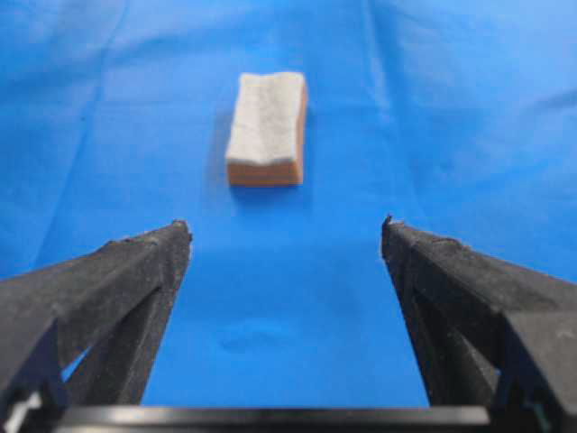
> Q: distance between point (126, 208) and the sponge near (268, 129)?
Close to 12.7cm.
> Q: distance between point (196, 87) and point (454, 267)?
Close to 46.3cm.
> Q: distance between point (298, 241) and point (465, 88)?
Close to 22.7cm.
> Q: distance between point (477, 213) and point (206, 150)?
Close to 22.3cm.
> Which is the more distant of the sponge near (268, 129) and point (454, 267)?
The more distant is the sponge near (268, 129).
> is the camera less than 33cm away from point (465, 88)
No.
